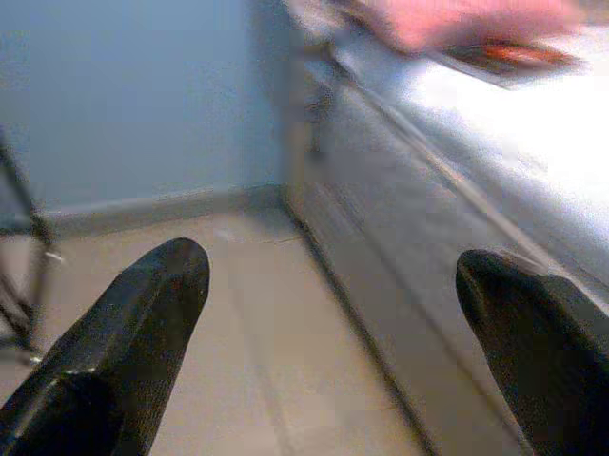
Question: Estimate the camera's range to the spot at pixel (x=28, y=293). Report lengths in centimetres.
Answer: 90.9cm

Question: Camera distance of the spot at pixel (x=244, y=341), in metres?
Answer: 0.904m

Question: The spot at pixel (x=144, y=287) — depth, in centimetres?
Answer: 7.1cm

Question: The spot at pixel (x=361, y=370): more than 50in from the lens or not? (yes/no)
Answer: no

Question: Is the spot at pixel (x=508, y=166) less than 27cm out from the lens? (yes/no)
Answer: no

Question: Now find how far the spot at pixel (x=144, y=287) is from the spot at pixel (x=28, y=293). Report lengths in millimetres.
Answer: 1057mm

